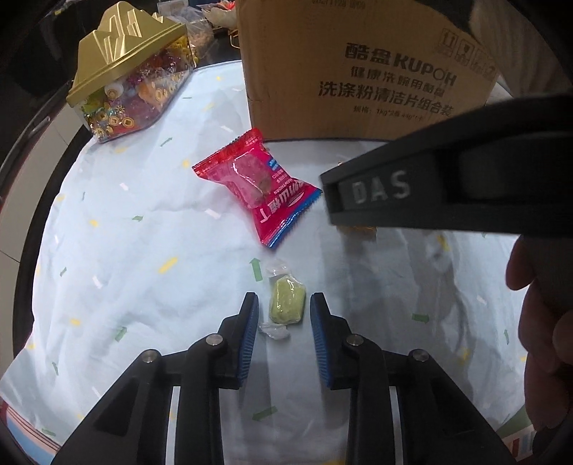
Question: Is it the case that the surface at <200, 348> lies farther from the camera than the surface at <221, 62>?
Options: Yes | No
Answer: No

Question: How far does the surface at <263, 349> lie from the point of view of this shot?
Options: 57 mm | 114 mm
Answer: 114 mm

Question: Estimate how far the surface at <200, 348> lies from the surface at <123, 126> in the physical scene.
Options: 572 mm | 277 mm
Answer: 277 mm

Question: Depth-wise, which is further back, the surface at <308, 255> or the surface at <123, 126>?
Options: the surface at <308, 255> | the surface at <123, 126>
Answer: the surface at <123, 126>

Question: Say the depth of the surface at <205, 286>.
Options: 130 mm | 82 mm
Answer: 130 mm

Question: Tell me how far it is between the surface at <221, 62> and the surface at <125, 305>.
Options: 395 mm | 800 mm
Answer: 395 mm

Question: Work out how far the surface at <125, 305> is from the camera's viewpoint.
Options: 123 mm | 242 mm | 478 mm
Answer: 123 mm

